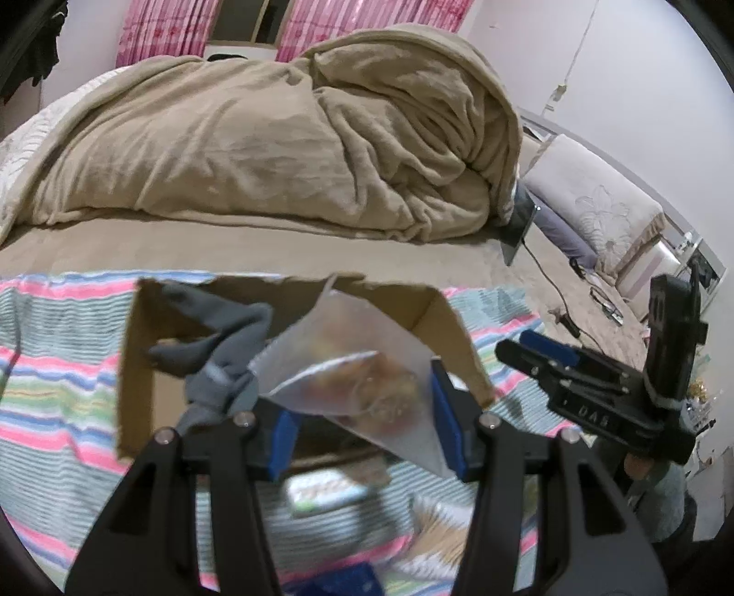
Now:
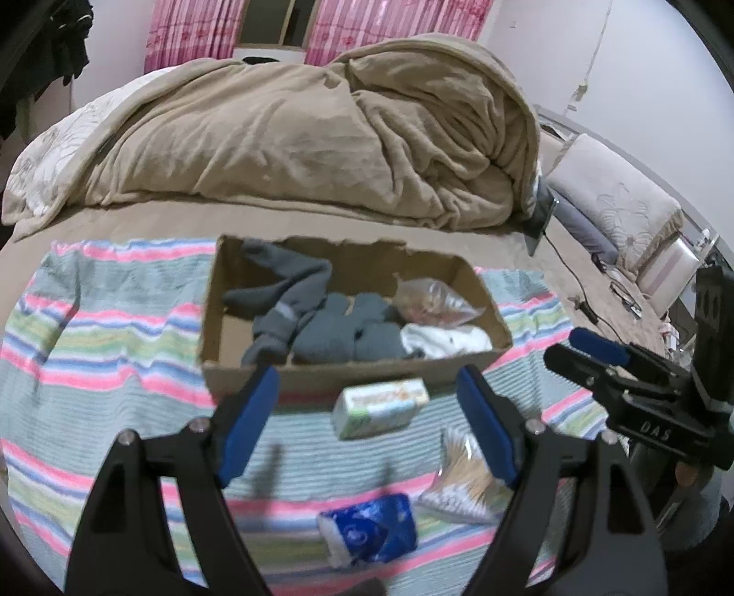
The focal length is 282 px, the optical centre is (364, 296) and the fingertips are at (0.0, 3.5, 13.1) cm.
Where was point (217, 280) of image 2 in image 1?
[137, 334]
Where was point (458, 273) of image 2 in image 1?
[428, 307]
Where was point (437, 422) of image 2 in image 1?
[403, 488]
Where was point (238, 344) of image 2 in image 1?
[173, 408]
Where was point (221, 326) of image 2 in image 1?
[152, 383]
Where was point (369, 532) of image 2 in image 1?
out of view
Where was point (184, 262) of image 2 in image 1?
[115, 302]
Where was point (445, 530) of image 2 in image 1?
[418, 588]
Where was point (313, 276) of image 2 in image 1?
[247, 327]
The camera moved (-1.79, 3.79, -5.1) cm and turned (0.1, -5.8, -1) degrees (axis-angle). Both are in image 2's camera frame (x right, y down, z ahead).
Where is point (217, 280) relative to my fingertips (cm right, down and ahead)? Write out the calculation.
In image 1: (137, 334)
Lens distortion: too large to triangulate
Depth by eye ≈ 20.6 cm
Right of the camera ≈ -12.0 cm
Down from the camera ≈ -1.3 cm
From the fingertips = (right, down, depth) - fingertips = (-12.0, -1.3, 20.6) - (0.0, 3.5, 13.1) = (-12.0, -4.8, 7.5) cm
Is that point where the fingertips would close? no
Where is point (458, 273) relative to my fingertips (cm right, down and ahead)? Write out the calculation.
In image 1: (428, 307)
Lens distortion: small
With the camera's turn undone = (428, 307) rotated by (-0.1, 5.8, 1) degrees = (459, 309)
Parallax in y = 309 - 273 = 36 px
Pixels from centre = 309 - 296 = 13 px
Depth = (focal length * move down - pixels from centre * move ahead) / parallax = (282 * 3.79 - 13 * (-5.1)) / 36 = (1068.78 - (-66.3)) / 36 = 1135.08 / 36 = 31.5 cm
Right of the camera ≈ 10.8 cm
Down from the camera ≈ -2.7 cm
From the fingertips = (right, down, depth) - fingertips = (10.8, -2.7, 31.5) - (0.0, 3.5, 13.1) = (10.8, -6.2, 18.4) cm
Is that point where the fingertips would close? no
